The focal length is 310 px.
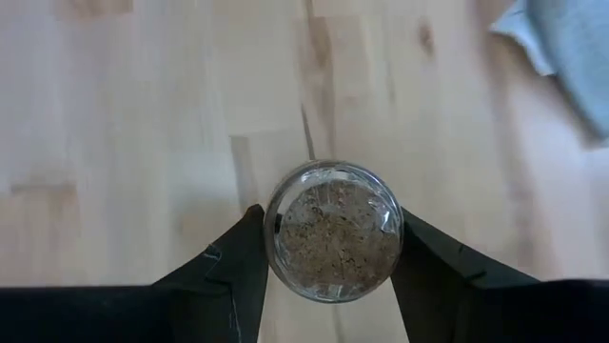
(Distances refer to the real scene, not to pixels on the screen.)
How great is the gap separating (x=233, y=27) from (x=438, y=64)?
128mm

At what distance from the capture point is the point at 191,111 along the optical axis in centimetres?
17.8

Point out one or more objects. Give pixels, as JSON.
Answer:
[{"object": "small clear spice jar", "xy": [334, 230]}]

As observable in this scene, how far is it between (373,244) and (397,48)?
15.1cm

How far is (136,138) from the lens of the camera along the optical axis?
174 millimetres

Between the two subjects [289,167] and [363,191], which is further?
[289,167]

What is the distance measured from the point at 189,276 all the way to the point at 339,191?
39 millimetres

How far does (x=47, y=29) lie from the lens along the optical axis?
174mm

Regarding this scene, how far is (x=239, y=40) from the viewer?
18.2 cm

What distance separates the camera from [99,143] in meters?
0.173

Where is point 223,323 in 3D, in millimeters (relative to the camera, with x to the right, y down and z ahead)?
(-15, 28, 57)

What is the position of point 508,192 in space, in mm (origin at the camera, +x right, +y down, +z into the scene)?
(128, 14, 191)

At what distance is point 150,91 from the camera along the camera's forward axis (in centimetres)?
17.7

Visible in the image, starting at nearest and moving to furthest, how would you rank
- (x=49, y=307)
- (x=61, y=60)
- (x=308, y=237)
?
(x=49, y=307) < (x=308, y=237) < (x=61, y=60)

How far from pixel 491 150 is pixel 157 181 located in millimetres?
202

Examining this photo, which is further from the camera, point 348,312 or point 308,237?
point 348,312

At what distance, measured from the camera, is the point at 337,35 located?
0.615ft

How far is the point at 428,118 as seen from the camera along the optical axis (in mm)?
189
